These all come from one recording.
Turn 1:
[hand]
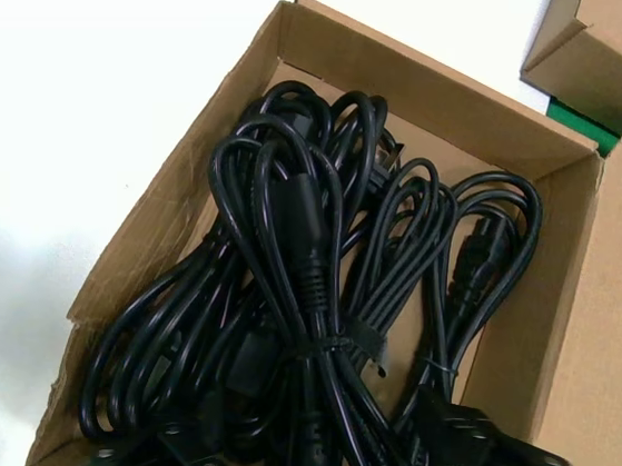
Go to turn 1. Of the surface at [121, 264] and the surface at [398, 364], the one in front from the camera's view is the surface at [121, 264].
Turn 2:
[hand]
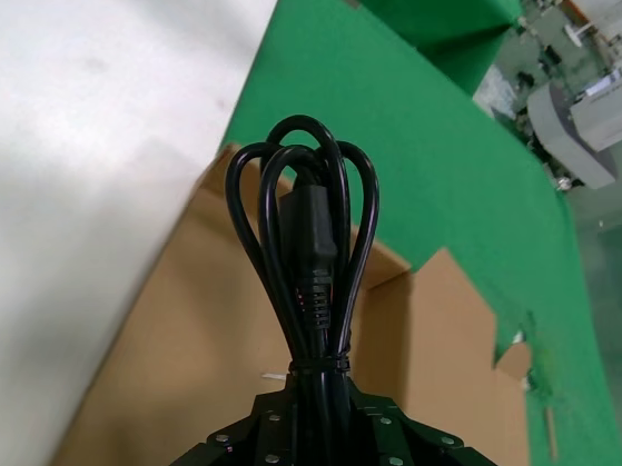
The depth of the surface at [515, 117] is 301cm.
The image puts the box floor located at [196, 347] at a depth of 27cm.
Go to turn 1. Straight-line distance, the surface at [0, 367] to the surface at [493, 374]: 25cm.
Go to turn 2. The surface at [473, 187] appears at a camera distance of 60cm.
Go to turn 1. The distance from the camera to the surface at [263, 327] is 20cm.
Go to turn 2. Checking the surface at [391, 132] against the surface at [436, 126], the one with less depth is the surface at [391, 132].
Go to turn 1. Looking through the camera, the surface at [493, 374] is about 23cm away.
